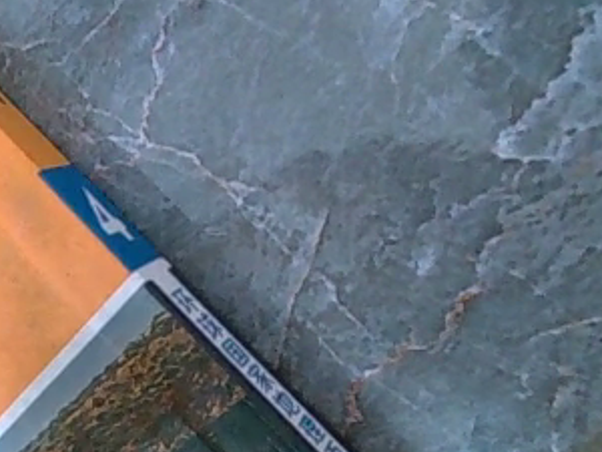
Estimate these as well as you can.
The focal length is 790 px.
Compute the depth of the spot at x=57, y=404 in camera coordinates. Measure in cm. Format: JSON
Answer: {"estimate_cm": 9.6}
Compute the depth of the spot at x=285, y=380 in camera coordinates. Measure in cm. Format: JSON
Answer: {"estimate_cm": 9.6}
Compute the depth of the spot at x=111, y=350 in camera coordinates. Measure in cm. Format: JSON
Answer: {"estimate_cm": 9.2}
